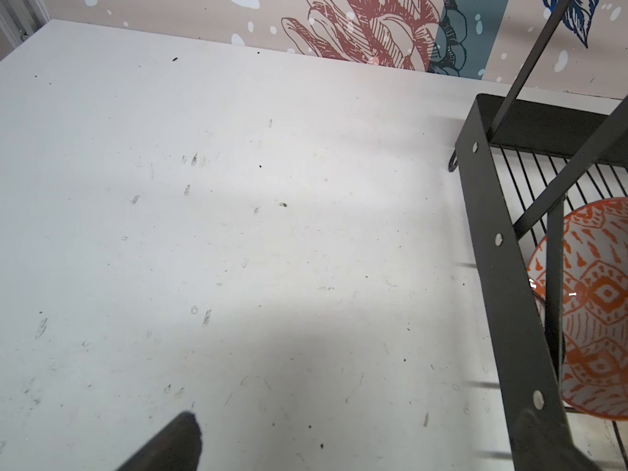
- sensor-to-pixel x=282, y=374 distance: 21 cm
- larger camera distance pixel x=294, y=382 or pixel x=56, y=225: pixel x=56, y=225
- Euclidean distance pixel x=56, y=225 to pixel x=59, y=141: 10 cm
